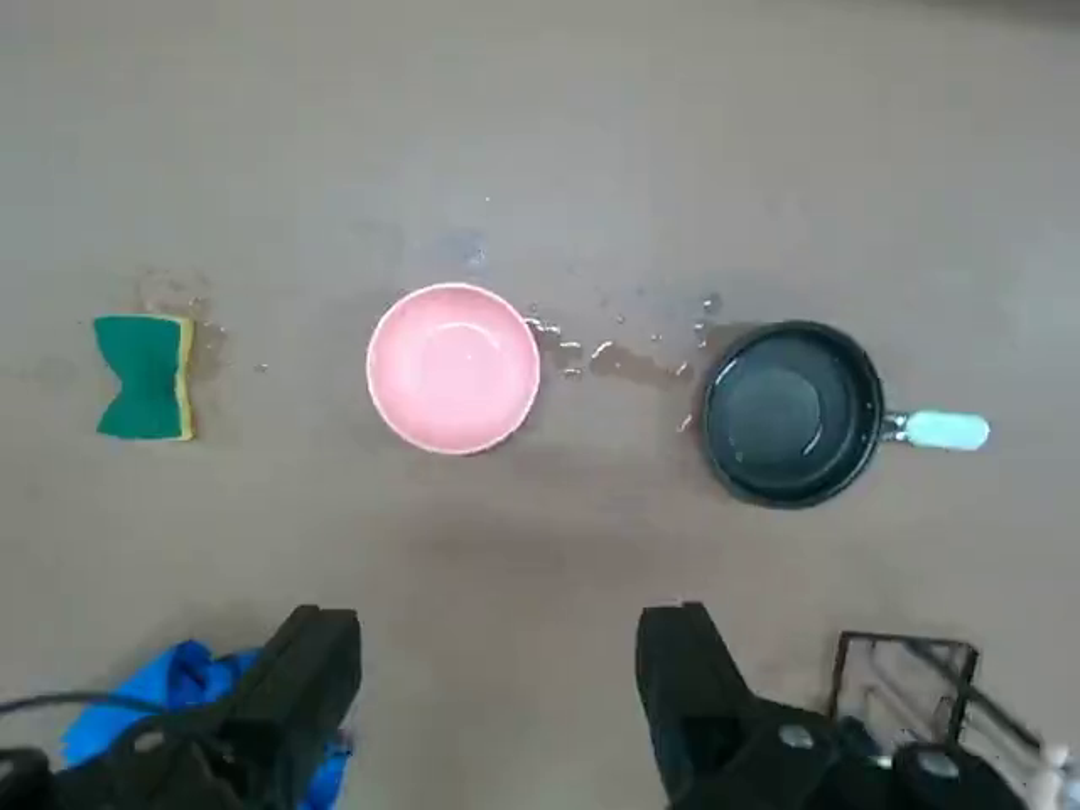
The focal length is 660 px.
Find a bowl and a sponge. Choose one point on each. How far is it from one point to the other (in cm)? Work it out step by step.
Bowl: at (454, 368), depth ≈ 55.9 cm
Sponge: at (147, 377), depth ≈ 53.3 cm
Offset across the image ≈ 25.0 cm
Depth offset = 55.9 − 53.3 = 2.6 cm
Straight-line distance = √(offset across the image² + depth offset²) = √(25.0² + 2.6²) = 25.1 cm
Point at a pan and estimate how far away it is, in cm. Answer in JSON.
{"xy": [792, 412], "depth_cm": 58.4}
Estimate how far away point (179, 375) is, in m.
0.542
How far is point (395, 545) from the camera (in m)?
0.585
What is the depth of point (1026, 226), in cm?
57.4
